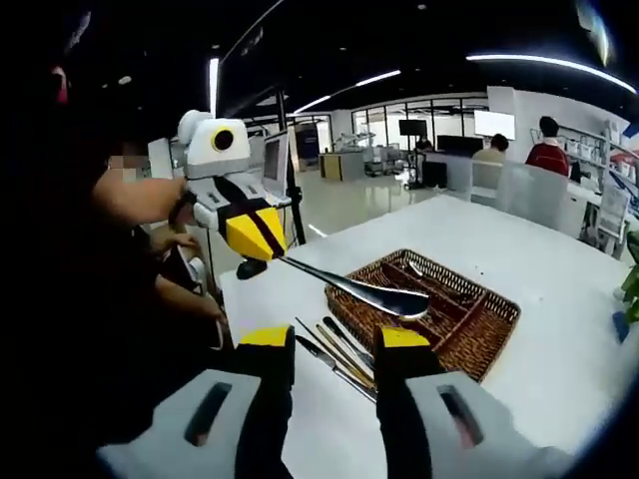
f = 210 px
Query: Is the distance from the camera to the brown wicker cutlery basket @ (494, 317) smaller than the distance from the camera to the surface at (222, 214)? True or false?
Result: False.
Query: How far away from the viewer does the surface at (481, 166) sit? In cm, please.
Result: 162.1
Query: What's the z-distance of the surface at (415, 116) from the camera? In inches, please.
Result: 214.5
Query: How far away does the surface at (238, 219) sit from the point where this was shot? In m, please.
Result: 0.166
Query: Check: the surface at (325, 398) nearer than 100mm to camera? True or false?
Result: False.
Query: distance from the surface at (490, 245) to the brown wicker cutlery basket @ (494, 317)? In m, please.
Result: 0.348
